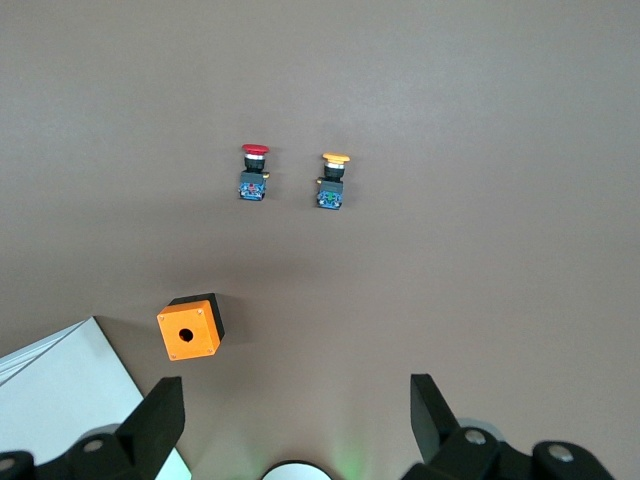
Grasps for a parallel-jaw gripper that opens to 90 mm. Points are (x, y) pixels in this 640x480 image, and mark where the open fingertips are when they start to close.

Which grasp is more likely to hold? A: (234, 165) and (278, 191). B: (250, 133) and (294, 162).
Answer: A

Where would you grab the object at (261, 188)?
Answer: [[236, 169], [276, 174]]

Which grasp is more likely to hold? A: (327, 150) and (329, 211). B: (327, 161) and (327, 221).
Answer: A

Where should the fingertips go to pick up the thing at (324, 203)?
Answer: [[311, 177], [350, 183]]

